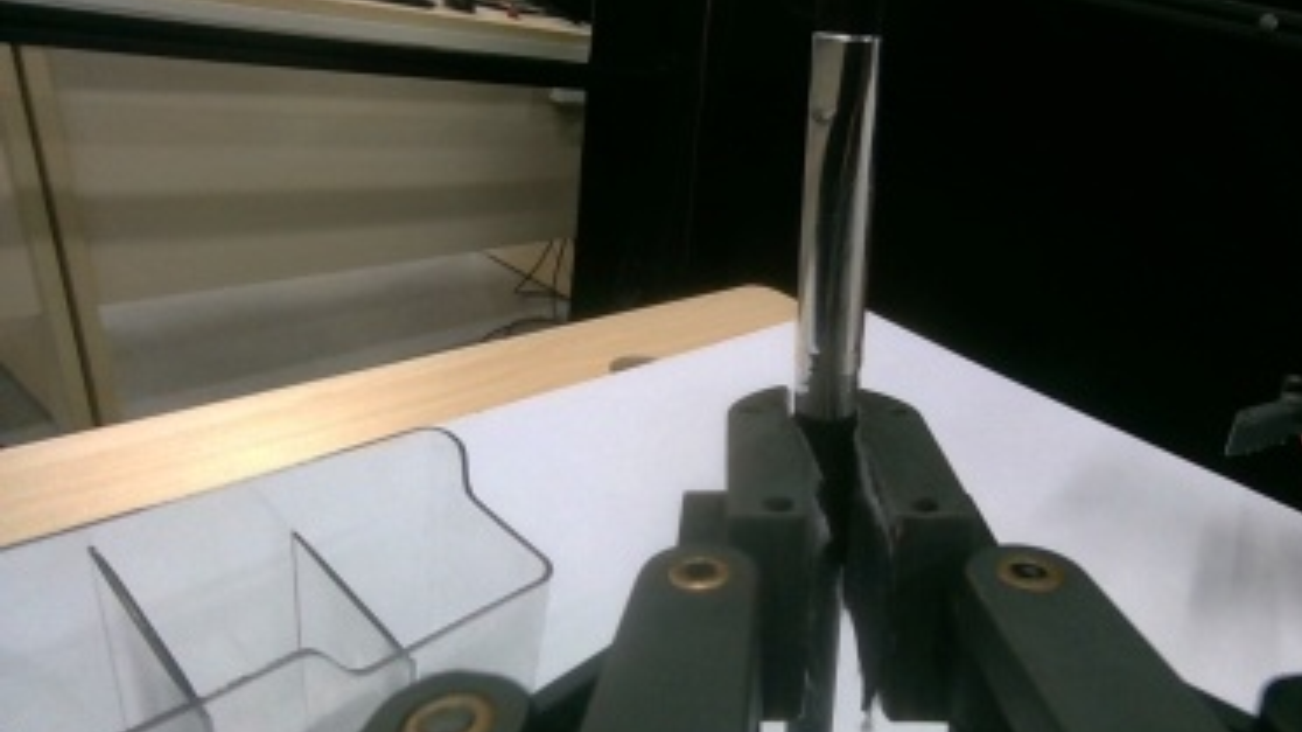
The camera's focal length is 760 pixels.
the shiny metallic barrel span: 0.043 m.
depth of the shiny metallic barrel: 0.086 m.
